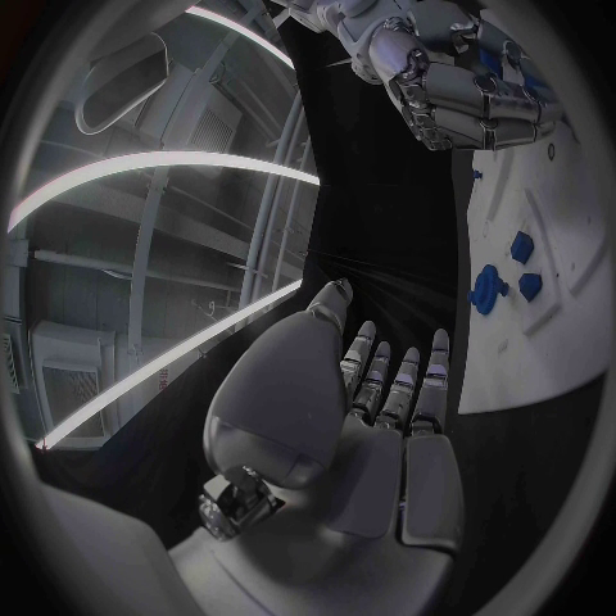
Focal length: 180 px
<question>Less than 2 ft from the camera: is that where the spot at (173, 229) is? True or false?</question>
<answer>False</answer>
